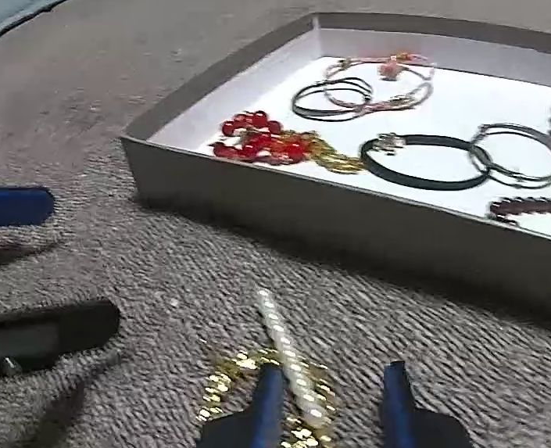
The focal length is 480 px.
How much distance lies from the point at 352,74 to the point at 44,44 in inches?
17.23

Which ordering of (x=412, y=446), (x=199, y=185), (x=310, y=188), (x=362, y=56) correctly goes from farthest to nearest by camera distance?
1. (x=362, y=56)
2. (x=199, y=185)
3. (x=310, y=188)
4. (x=412, y=446)

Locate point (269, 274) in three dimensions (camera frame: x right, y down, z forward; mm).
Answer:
(-2, 18, 176)

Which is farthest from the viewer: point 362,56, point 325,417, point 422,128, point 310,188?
point 362,56

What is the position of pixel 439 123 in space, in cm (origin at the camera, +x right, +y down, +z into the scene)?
(8.6, -5.5, 24.2)

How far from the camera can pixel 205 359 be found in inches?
5.96

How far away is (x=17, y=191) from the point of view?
0.196 metres

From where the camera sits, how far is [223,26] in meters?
0.423

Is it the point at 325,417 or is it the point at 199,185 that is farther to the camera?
the point at 199,185

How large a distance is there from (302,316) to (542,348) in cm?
7.9

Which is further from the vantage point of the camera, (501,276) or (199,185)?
(199,185)

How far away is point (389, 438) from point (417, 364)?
0.106 ft

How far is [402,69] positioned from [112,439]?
0.270 m

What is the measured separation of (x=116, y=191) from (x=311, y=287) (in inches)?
5.13

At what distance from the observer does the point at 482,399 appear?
0.120 metres

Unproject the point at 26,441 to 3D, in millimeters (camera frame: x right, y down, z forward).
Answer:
(-89, 72, 139)

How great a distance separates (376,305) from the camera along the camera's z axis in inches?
6.09

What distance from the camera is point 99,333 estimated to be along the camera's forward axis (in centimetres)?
14.1

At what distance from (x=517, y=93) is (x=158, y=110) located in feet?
0.673

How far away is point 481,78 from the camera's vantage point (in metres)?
0.274

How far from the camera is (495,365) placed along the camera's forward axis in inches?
5.01

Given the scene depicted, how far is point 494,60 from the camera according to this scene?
270 millimetres

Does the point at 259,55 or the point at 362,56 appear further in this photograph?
the point at 362,56
